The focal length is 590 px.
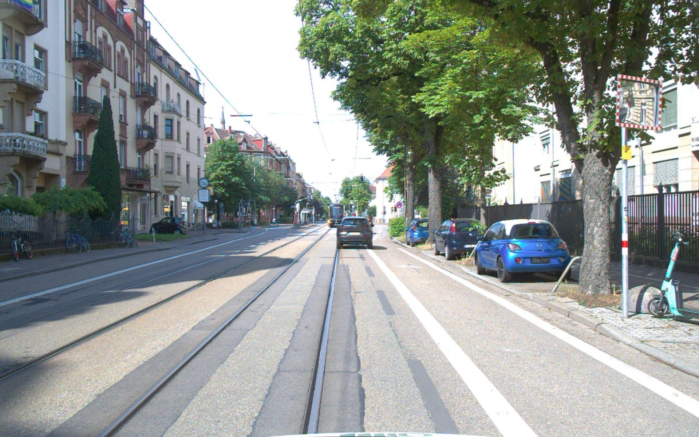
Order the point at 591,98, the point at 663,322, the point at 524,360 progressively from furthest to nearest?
the point at 591,98 > the point at 663,322 > the point at 524,360

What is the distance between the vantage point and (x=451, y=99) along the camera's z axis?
56.2 feet

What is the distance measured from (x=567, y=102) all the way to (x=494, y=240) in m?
5.13

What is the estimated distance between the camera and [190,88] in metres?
68.3

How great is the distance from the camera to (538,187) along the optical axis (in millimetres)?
43783

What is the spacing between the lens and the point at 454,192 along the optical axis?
5547 centimetres

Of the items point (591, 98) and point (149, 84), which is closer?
point (591, 98)

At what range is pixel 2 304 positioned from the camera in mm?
10792

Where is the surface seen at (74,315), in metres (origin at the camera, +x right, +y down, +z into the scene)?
(-4.41, 1.50, 9.22)

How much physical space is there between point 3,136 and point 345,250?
17868 millimetres

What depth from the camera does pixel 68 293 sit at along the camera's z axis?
1252 cm

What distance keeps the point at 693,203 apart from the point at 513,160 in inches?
1491

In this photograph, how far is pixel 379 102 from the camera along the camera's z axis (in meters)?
32.1

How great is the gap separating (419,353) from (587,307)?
4.28m

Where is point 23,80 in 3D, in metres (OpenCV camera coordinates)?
(-16.77, -6.48, 29.75)

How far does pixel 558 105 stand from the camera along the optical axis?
36.7 ft

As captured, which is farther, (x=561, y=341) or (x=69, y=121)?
(x=69, y=121)

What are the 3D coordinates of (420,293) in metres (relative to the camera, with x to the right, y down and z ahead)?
(1.32, 1.52, 11.99)

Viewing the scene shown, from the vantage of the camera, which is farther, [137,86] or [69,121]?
[137,86]

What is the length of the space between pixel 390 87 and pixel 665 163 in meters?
13.4

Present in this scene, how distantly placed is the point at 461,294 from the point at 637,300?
358 centimetres

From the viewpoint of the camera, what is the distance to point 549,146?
42.0m

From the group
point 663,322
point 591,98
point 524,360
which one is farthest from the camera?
point 591,98
